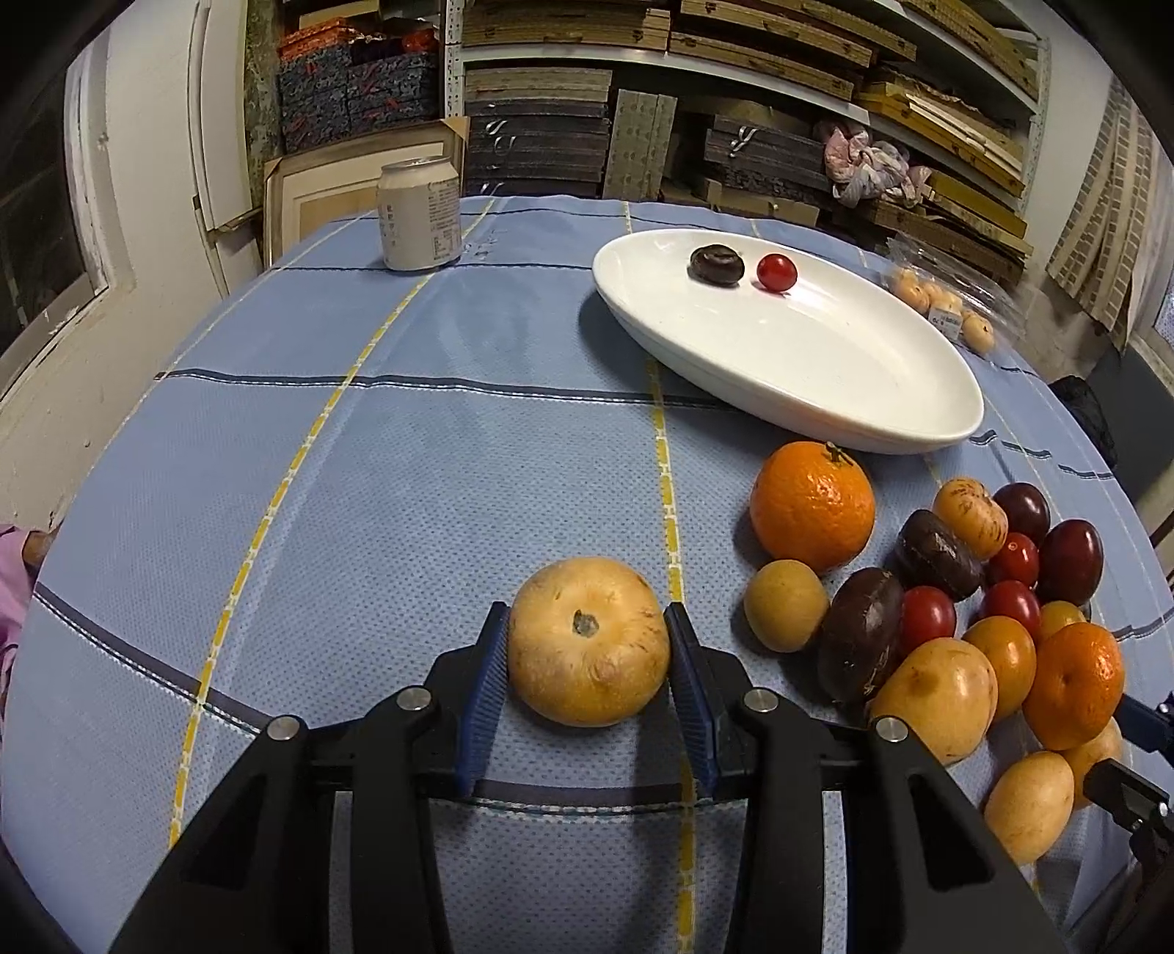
In the real world, how wide is the round tan fruit located at x=588, y=637?
approximately 4.0cm

hey which is further back, the woven blue cloth located at x=360, y=455 or the round tan fruit located at x=588, y=637
the woven blue cloth

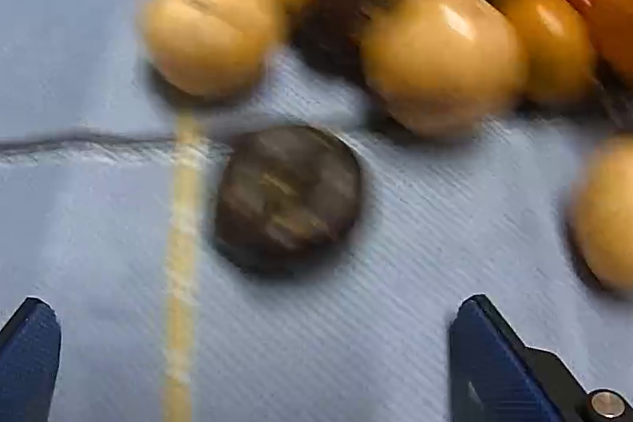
In the real world, how wide is the dark fruit located at x=288, y=196?
approximately 3.5cm

hey which is further back, the round tan fruit located at x=208, y=27 or the dark fruit located at x=288, y=196
the round tan fruit

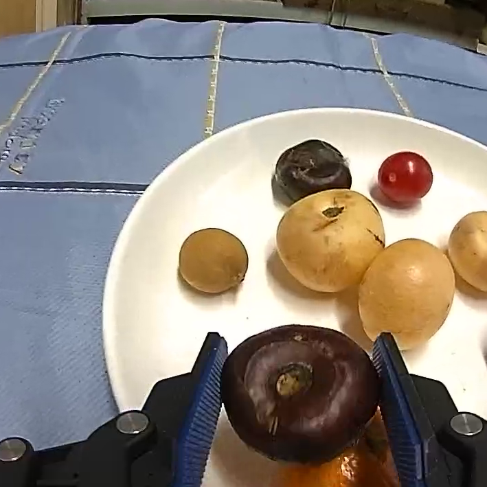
In the real world, how wide is the small brownish-yellow fruit located at x=213, y=262?
approximately 2.9cm

hey which is further back, the white plate located at x=220, y=185 or the small brownish-yellow fruit located at x=213, y=262
the white plate

